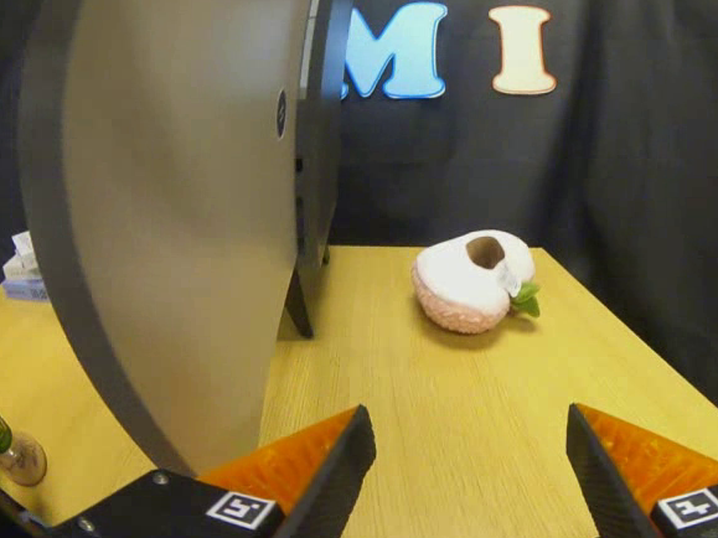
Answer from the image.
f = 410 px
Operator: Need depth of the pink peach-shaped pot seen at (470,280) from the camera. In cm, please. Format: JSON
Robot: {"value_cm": 45.9}
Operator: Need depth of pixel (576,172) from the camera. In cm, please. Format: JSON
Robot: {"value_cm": 85.3}
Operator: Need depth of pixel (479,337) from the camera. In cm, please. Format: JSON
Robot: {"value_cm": 49.9}
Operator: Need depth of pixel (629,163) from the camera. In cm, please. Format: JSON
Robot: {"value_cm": 74.9}
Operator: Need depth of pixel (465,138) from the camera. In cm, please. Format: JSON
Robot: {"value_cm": 83.1}
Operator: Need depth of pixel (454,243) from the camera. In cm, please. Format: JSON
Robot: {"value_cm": 51.1}
